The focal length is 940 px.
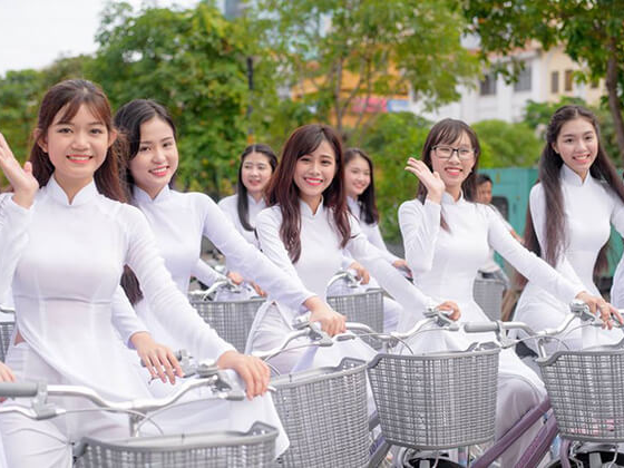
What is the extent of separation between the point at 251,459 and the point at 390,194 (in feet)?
39.3

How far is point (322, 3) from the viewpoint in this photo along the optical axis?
14.3 meters

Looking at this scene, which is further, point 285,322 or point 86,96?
point 285,322

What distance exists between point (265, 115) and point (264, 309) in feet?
36.4

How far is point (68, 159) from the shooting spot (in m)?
3.00

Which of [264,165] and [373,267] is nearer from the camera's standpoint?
[373,267]

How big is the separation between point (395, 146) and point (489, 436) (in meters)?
10.8

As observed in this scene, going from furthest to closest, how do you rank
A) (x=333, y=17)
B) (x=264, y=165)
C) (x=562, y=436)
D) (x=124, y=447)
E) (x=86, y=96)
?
(x=333, y=17) → (x=264, y=165) → (x=562, y=436) → (x=86, y=96) → (x=124, y=447)

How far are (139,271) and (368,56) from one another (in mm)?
12195

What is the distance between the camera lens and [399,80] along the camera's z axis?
50.4 ft

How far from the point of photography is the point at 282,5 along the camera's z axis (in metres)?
14.6

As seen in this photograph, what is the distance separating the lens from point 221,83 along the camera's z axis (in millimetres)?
16621

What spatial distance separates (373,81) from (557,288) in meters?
11.7

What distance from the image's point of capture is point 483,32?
11169mm

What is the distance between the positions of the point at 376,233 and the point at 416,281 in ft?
7.80

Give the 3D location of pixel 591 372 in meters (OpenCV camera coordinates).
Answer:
(1.07, 0.53, 3.61)

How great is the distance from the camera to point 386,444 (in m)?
3.89

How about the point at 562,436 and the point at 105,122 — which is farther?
the point at 562,436

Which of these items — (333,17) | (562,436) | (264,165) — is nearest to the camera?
(562,436)

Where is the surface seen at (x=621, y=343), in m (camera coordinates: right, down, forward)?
(1.30, 0.46, 3.93)

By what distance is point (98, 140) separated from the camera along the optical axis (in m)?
3.04

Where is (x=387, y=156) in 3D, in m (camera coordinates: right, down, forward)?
(1.13, -1.17, 14.15)

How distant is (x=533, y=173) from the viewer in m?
14.8
